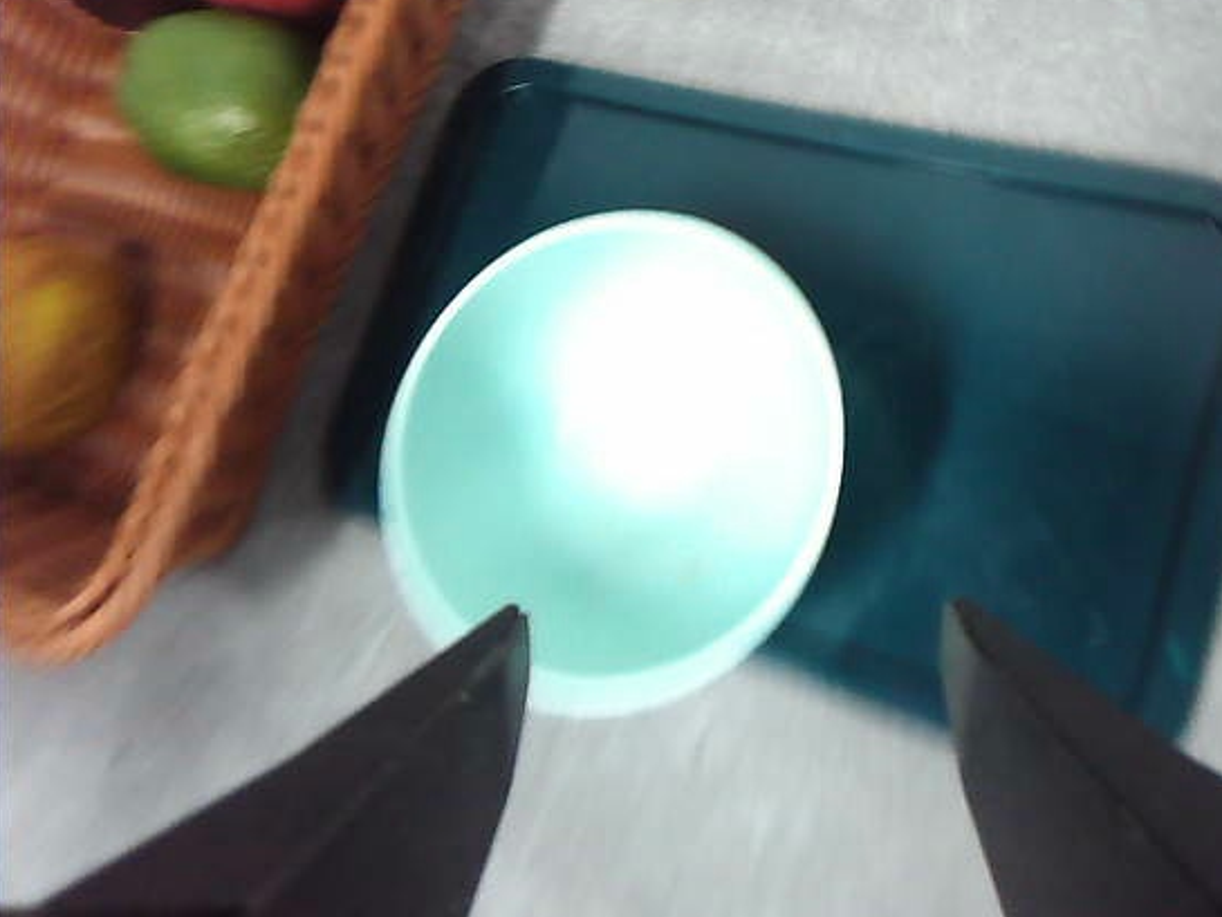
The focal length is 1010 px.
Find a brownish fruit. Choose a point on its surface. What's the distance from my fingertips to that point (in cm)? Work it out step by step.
Where the fingertips would meet: pixel (739, 636), depth ≈ 12.3 cm
Brownish fruit: pixel (52, 337), depth ≈ 31.1 cm
Forward = object depth - fingertip depth = 31.1 - 12.3 = 18.8 cm
Right of the fingertips ≈ -20.9 cm
Down from the fingertips ≈ -4.7 cm
Total distance = √(forward² + right² + down²) = √(18.8² + (-20.9)² + (-4.7)²) = 28.5 cm
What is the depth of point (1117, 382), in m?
0.28
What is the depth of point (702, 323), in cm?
29.5
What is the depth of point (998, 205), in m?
0.29
